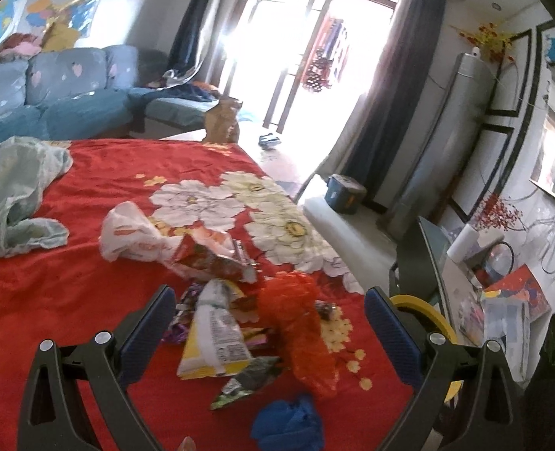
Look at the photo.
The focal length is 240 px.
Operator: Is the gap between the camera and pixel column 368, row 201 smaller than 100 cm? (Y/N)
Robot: N
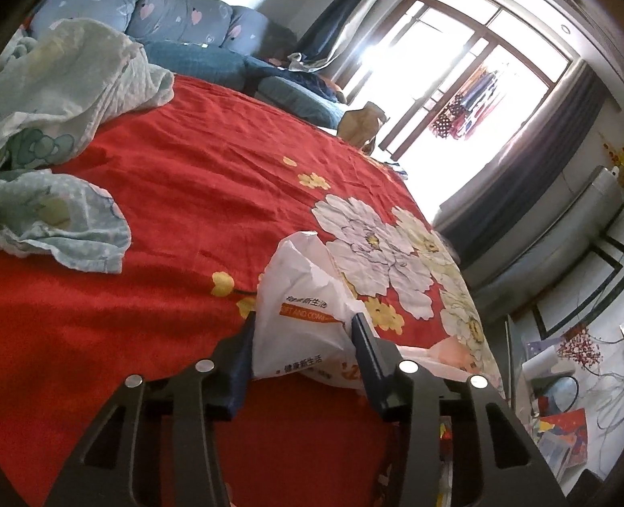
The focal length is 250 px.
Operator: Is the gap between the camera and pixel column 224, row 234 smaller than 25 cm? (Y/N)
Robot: Y
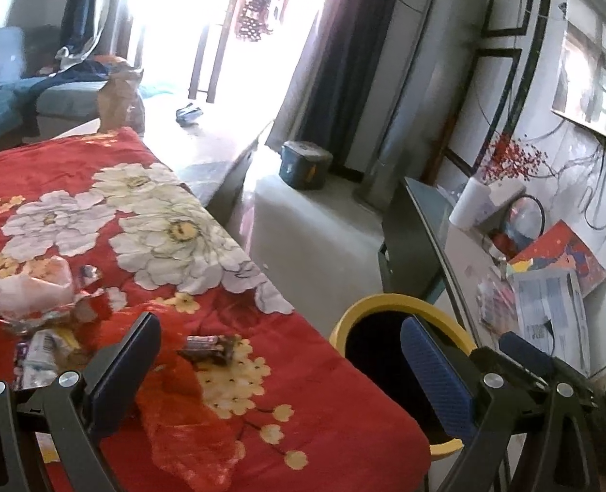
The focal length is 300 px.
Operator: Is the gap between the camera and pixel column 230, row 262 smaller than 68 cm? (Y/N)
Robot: Y
